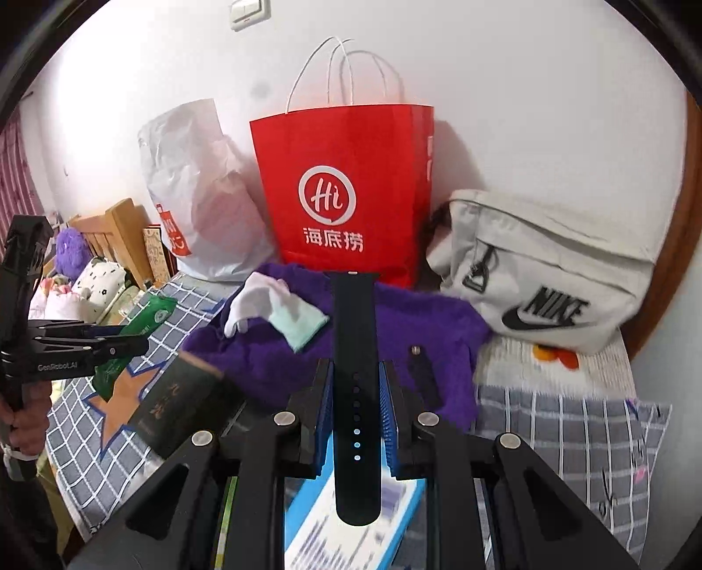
point (342, 126) vs point (541, 204) closest - point (342, 126)
black perforated watch strap (x, y) - (356, 373)
point (273, 73) camera distance - 0.332m
